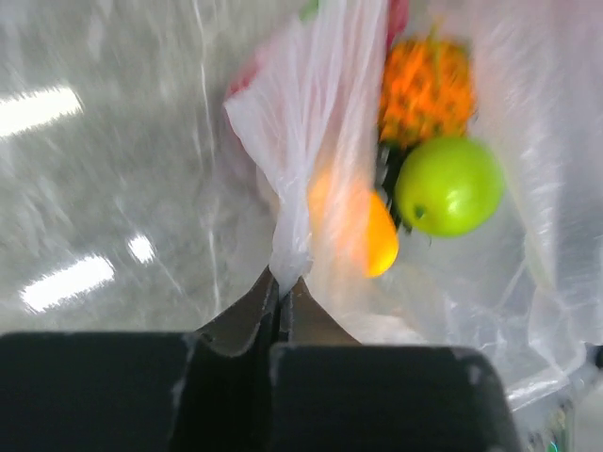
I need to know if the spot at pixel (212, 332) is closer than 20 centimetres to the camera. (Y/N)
Y
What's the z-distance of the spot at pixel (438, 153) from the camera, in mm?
289 millimetres
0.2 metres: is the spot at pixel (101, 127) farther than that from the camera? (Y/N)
Y
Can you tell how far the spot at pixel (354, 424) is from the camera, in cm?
2.9 centimetres
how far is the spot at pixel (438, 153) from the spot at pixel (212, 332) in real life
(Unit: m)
0.259 metres
